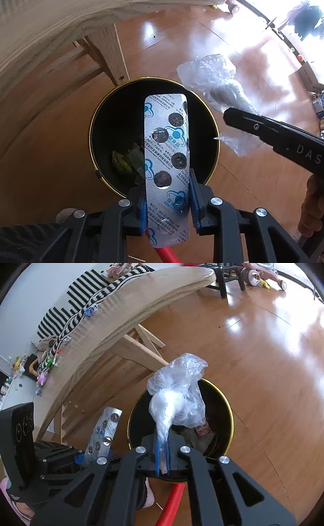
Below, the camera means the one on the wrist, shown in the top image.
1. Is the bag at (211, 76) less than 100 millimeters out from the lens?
no
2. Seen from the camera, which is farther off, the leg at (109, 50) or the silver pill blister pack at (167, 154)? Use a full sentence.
Of the leg at (109, 50) and the silver pill blister pack at (167, 154), the one sitting further away is the leg.
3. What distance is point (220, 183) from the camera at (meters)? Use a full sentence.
Seen from the camera, point (220, 183) lies at a depth of 0.575 meters.
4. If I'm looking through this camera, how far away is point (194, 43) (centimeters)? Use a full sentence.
The distance between the lens and point (194, 43) is 83.3 centimeters.
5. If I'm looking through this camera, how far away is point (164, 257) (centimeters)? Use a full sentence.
Looking through the camera, point (164, 257) is about 29.3 centimeters away.
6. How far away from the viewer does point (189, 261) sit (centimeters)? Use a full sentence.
The camera is separated from point (189, 261) by 44.1 centimeters.
